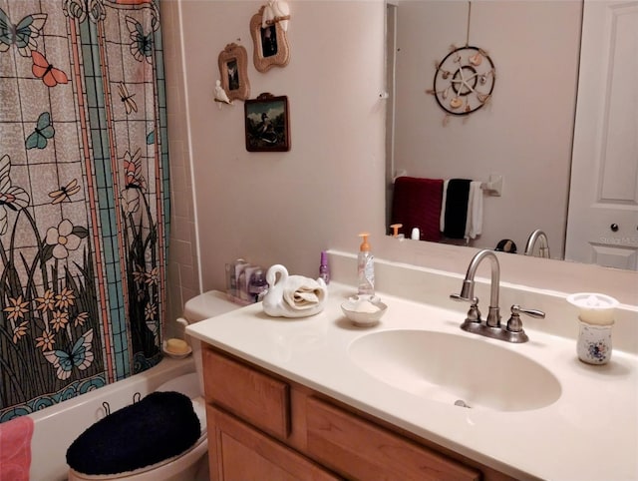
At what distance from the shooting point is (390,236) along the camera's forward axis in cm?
153

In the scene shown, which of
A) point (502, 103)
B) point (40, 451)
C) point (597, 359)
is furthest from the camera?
point (40, 451)

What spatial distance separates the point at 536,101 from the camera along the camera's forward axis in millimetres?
1168

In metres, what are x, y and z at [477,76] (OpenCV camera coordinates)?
(0.40, -0.42, 1.26)

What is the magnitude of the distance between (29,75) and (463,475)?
1.84 meters

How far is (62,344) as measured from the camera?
75.8 inches

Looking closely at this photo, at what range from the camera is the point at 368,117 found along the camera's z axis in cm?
151

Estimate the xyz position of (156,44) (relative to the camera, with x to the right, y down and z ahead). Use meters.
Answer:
(-0.69, -0.83, 2.10)

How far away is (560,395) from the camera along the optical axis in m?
0.95

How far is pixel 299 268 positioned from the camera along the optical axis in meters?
1.81

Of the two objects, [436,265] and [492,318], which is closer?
[492,318]

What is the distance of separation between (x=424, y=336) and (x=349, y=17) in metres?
0.97

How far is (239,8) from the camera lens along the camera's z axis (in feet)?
5.91

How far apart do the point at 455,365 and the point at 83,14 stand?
1.79 meters

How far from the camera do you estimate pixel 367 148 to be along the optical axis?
1.53 m

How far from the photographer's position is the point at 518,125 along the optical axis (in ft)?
3.95

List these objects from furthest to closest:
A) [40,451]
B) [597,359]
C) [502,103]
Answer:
[40,451] → [502,103] → [597,359]

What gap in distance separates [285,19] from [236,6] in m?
0.29

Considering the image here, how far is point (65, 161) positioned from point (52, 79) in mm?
292

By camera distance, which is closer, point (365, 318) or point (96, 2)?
point (365, 318)

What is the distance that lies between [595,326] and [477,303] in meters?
0.28

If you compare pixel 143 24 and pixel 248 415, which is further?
pixel 143 24

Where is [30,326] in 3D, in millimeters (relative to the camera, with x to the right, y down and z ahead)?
(-1075, 321, 1842)
